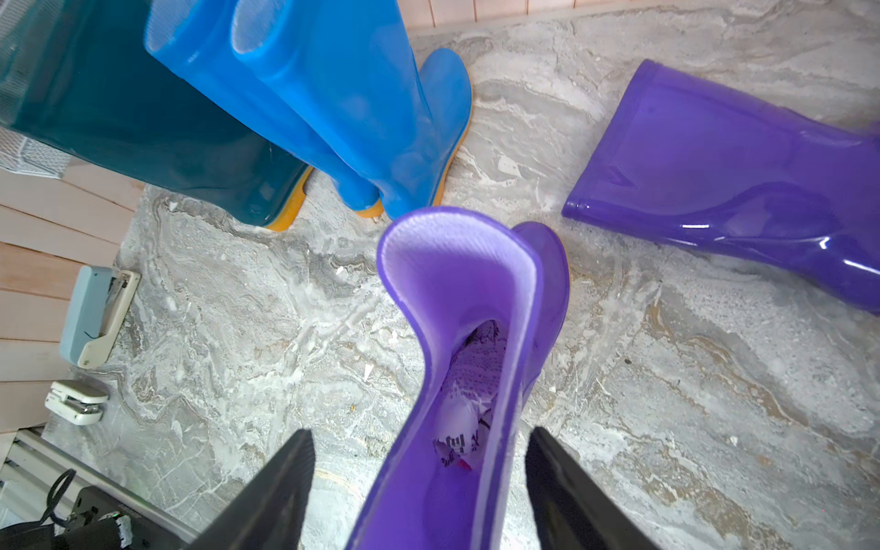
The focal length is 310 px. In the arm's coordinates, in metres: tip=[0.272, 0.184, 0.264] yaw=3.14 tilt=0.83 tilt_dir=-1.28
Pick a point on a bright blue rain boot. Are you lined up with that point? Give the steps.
Bright blue rain boot: pixel (328, 52)
Spot straight below the gripper: (496, 402)
Offset right in the picture ≈ -0.060 m
Offset up in the picture ≈ 0.184 m
Picture right, in the arm's axes = (cos(yaw), sin(yaw)) = (cos(3.14), sin(3.14)) = (-1.000, 0.002)
Picture up, in the arm's axes = (-sin(yaw), cos(yaw)) = (-0.002, -1.000)
Move = offset right * picture right + offset up * picture up = -0.060 * (-1.000, 0.002) + 0.184 * (-0.002, -1.000) = (0.060, -0.184) m
New position = tip + move = (0.272, 0.184) + (0.060, -0.184) = (0.332, 0.000) m
Distance to move = sqrt(0.060^2 + (-0.184)^2) = 0.194 m
Lined up (within 0.02 m)? 0.194 >= 0.02, so no
